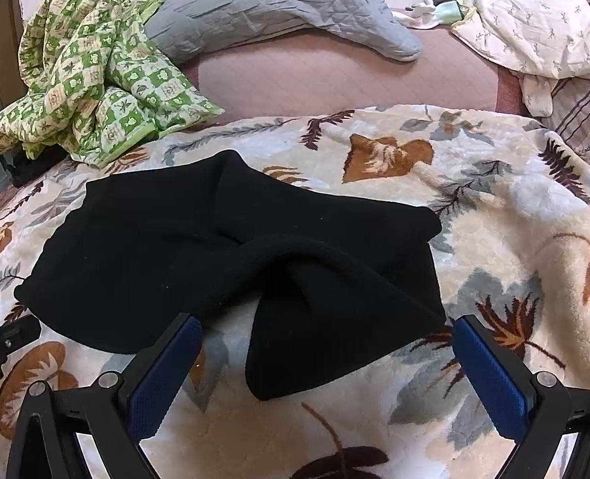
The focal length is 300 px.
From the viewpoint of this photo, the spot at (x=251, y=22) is 449 millimeters away.
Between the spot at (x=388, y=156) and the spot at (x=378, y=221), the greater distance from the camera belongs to the spot at (x=388, y=156).
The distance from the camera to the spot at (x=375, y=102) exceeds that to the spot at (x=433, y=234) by 302 millimeters.
